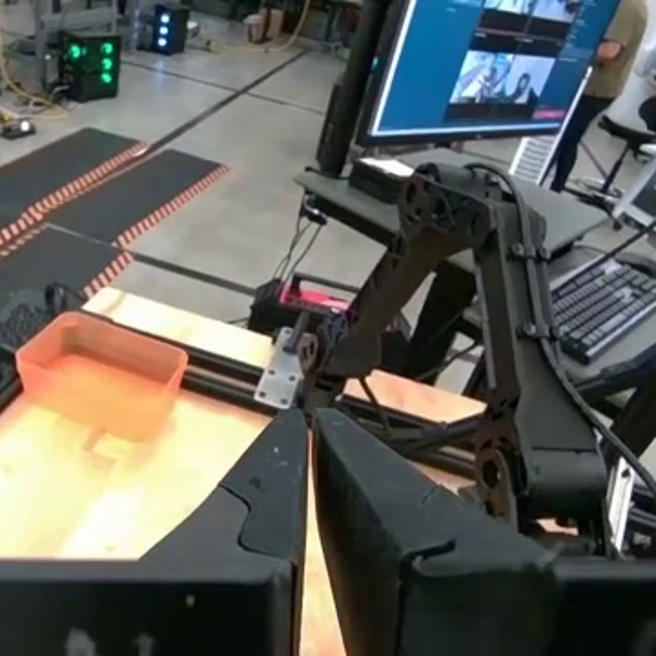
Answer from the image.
the orange bin distance to camera	79.5 cm.
the orange bin physical width	13.7 cm.
length (the orange bin)	19.6 cm.
